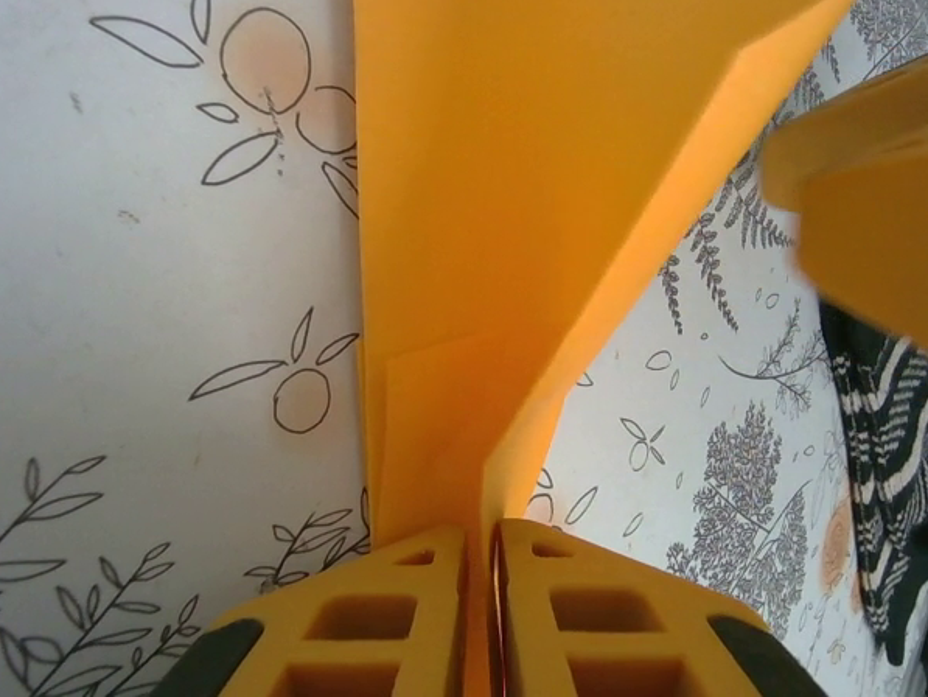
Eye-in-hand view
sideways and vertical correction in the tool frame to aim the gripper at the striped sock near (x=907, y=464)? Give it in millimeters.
163 to the right, 76 down
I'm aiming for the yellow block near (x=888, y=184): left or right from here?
right
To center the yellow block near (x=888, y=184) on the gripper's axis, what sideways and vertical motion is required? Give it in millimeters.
51 to the right, 55 up
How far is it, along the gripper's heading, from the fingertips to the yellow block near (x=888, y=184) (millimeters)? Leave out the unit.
8
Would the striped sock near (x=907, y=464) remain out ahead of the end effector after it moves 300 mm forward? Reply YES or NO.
NO
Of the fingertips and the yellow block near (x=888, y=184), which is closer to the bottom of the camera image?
the fingertips
